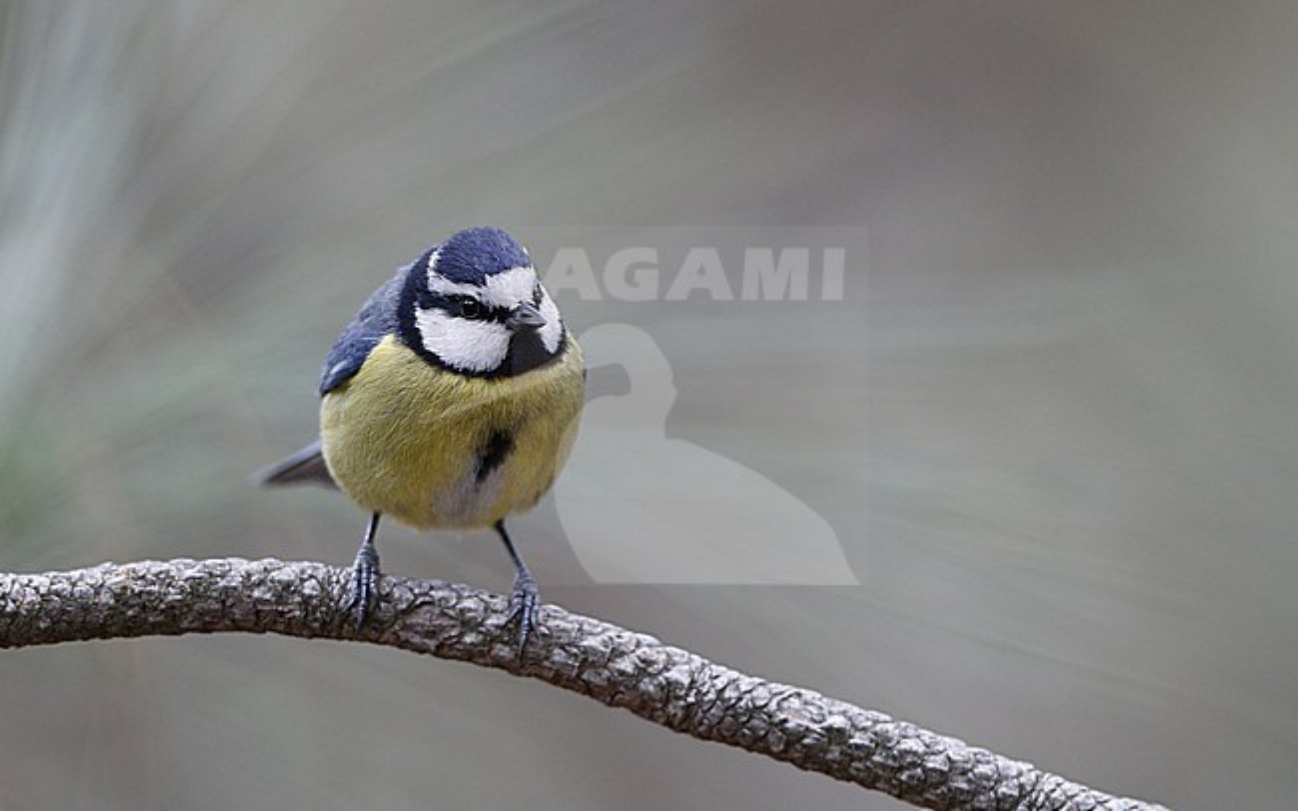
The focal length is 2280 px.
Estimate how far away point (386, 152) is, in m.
0.433
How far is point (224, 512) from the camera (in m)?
0.403
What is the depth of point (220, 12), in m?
0.425
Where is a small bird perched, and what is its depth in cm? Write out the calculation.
Pixel: (450, 404)
Edges: (358, 628), (498, 228)
Span in the image = √((498 - 358)² + (628 - 228)²) = 424 px
Actual span ≈ 8.4 cm
Distance from the camera = focal length × actual span / span in the image = 2280 × 8.4 / 424 = 45.2 cm
